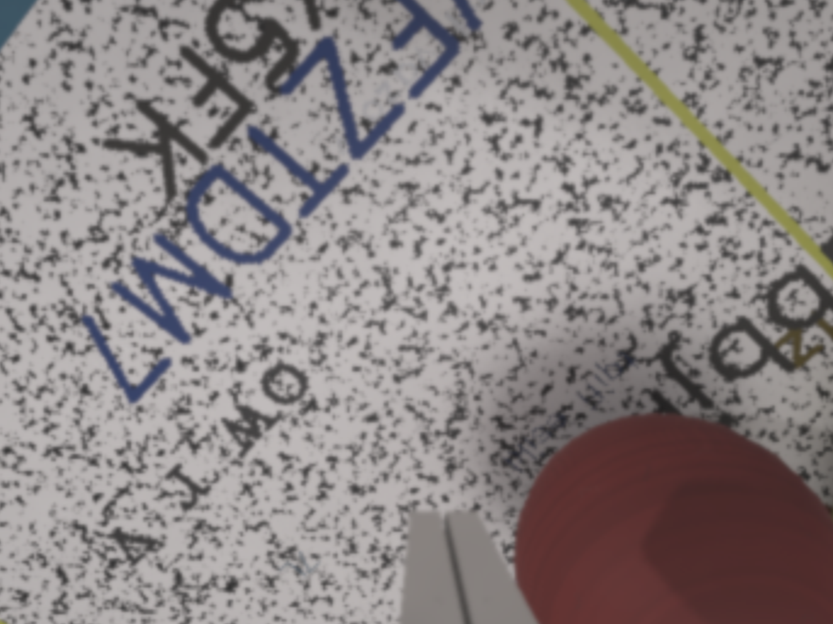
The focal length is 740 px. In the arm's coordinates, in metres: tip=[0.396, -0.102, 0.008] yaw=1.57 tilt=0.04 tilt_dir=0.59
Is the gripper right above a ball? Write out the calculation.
Ball: at (688, 586)
Spot straight below the gripper: (395, 305)
Error right in the image ≈ 0.047 m
Error up in the image ≈ -0.029 m
Image right, in the arm's axes = (cos(yaw), sin(yaw)) = (cos(1.57), sin(1.57)) = (0.001, 1.000)
Image up, in the arm's axes = (-sin(yaw), cos(yaw)) = (-1.000, 0.001)
Move = error right × image right + error up × image up = 0.047 × (0.001, 1.000) + (-0.029) × (-1.000, 0.001) = (0.029, 0.047) m
Target = tip + move = (0.396, -0.102) + (0.029, 0.047) = (0.425, -0.055) m
Distance to move = √(0.029² + 0.047²) = 0.055 m
Lined up (within 0.02 m)? 0.055 ≥ 0.02, so no
